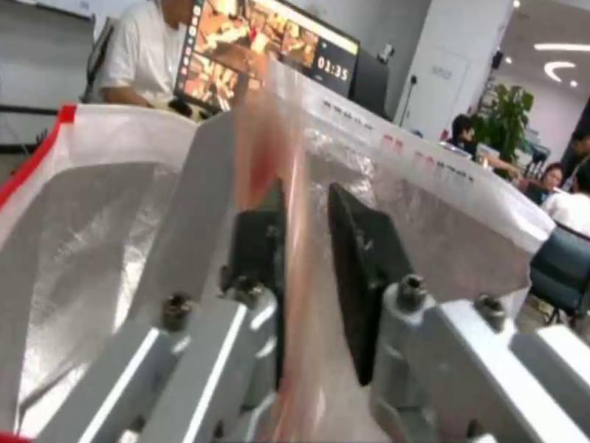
How far from the camera would you say the surface at 94,83 is? Tell me briefly.
Answer: Measured from the camera, the surface at 94,83 is 5.8 ft away.
Depth estimate for the surface at 61,83, please. Tell me briefly.
Answer: The depth of the surface at 61,83 is 8.6 ft.
what's the gap in depth from the surface at 485,222 to the surface at 204,66
Tell me briefly.
Answer: In this image, the surface at 204,66 is behind the surface at 485,222 by roughly 3.2 ft.
Find the depth of the surface at 313,97. Tell me briefly.
Answer: Measured from the camera, the surface at 313,97 is 1.1 ft away.
Report the depth value at the surface at 19,15. Tell me briefly.
Answer: From the lens, the surface at 19,15 is about 7.4 ft away.
The surface at 103,6 is how far from the camera? Tell me briefly.
Answer: The camera sees the surface at 103,6 at a depth of 8.7 ft.
The surface at 313,97 and the surface at 103,6: distance? Tell me briefly.
Answer: The surface at 313,97 and the surface at 103,6 are 9.8 ft apart.
